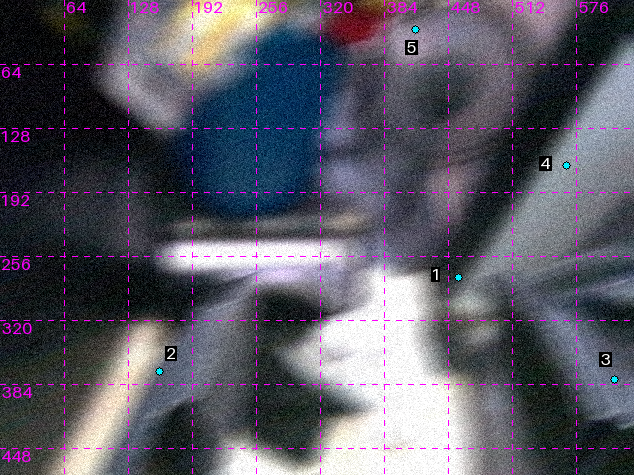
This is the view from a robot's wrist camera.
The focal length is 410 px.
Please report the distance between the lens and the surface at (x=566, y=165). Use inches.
It's roughly 30.5in from the lens.
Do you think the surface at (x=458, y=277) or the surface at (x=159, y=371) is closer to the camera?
The surface at (x=159, y=371), by the look of it.
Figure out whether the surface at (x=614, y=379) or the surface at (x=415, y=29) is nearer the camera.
The surface at (x=614, y=379) is nearer.
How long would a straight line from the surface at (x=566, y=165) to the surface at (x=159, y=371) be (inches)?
Best guess: 34.5in.
